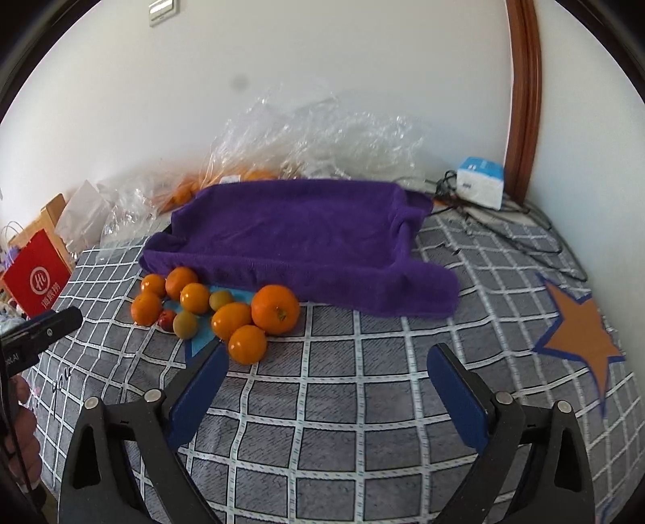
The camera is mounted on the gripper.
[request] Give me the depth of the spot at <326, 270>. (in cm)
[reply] 21.5 centimetres
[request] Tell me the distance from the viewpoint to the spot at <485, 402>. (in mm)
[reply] 62 millimetres
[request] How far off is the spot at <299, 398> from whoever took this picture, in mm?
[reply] 165 millimetres
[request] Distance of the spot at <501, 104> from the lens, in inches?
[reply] 13.9 inches
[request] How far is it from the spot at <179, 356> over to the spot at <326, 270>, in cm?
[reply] 15.8 centimetres
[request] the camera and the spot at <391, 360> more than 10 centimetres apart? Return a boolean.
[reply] true
